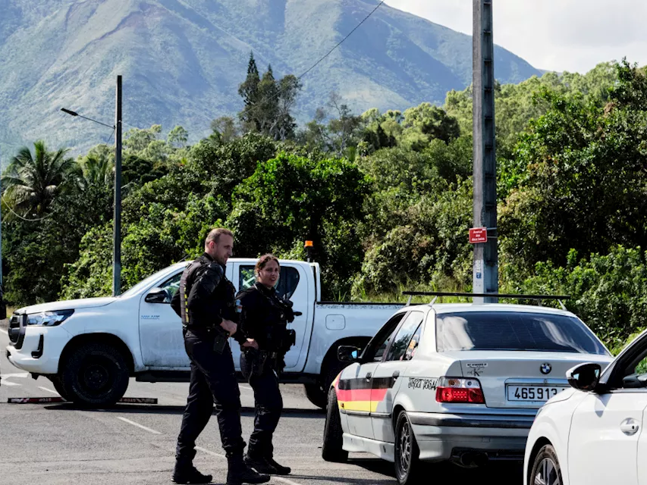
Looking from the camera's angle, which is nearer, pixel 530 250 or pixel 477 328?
pixel 477 328

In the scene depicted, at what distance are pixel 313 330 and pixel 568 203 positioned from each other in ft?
40.1

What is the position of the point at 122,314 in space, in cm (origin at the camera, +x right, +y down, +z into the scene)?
(-260, 94, 1493)

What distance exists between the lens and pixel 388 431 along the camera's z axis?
8842mm

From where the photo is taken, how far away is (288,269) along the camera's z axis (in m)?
15.3

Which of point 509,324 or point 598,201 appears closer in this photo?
point 509,324

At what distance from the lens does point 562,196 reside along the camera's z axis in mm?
25656

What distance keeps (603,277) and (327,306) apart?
17.1 feet

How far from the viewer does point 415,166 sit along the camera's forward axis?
63891 mm

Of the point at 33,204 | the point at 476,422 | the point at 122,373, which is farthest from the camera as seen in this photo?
the point at 33,204

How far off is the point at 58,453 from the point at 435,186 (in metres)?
31.7

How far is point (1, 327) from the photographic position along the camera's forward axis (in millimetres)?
39720

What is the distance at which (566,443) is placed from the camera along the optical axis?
20.4 ft

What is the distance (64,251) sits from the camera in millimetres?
56694

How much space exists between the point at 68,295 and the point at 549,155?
79.3 feet

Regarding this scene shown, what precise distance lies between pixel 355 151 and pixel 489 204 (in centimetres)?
5591

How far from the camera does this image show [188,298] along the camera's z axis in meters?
8.75

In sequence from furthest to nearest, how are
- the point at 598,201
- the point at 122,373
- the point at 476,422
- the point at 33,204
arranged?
the point at 33,204 → the point at 598,201 → the point at 122,373 → the point at 476,422

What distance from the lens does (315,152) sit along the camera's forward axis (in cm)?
3547

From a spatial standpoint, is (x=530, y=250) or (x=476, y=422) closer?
(x=476, y=422)

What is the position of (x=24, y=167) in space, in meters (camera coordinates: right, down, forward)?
(-18.15, -4.58, 70.12)

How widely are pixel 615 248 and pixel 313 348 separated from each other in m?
7.80

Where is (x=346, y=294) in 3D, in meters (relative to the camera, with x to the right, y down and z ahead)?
(0.64, 1.45, 32.25)
